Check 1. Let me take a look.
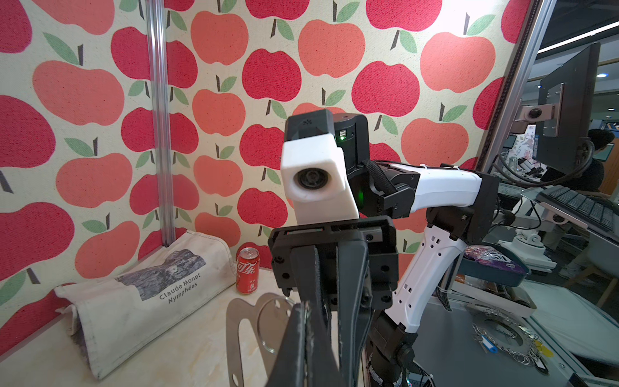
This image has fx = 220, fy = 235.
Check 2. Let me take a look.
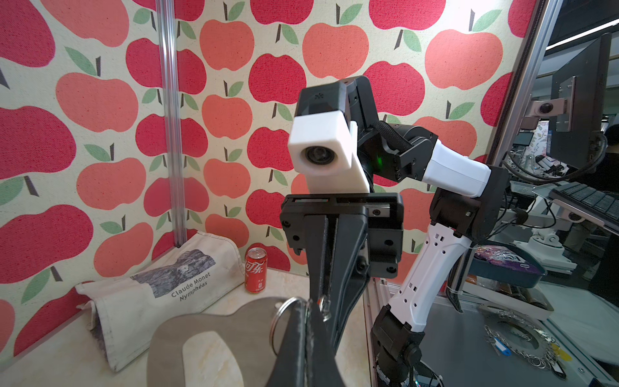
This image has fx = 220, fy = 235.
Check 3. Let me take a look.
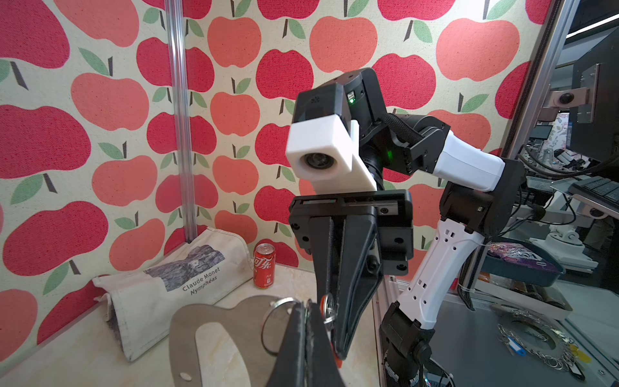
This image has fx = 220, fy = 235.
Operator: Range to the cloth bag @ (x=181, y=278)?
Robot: 56.4 centimeters
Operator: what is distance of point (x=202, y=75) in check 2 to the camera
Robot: 72.6 centimeters
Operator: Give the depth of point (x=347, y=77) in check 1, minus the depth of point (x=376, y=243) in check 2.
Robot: 44.6 centimeters
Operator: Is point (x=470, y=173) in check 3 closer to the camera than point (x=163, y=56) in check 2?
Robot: yes
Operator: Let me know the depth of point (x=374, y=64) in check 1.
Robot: 61.1 centimeters
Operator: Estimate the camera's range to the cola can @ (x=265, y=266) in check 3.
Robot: 63.5 centimeters
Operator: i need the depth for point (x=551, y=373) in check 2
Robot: 52.0 centimeters
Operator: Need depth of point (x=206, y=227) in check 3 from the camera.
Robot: 90.2 centimeters
